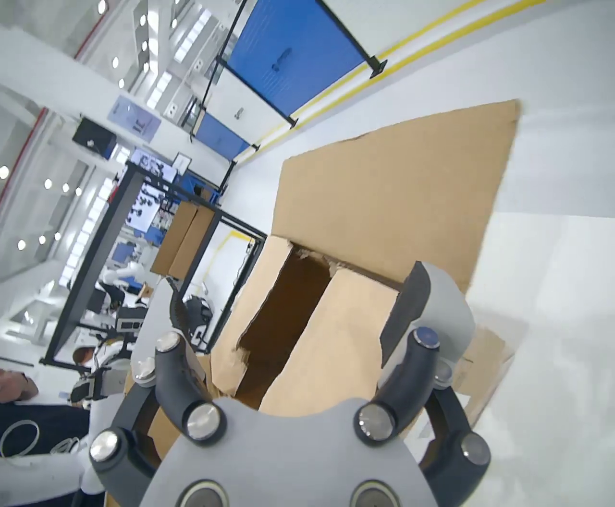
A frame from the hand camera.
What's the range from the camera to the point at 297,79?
2.425m or so.
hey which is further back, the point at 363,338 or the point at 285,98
The point at 285,98, it's more distant.
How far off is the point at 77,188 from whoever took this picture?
Approximately 4.288m.
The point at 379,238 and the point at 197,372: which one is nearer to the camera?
The point at 197,372 sits closer.
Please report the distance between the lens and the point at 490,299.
Close to 0.253m.
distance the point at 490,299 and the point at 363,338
Estimated: 0.182m.
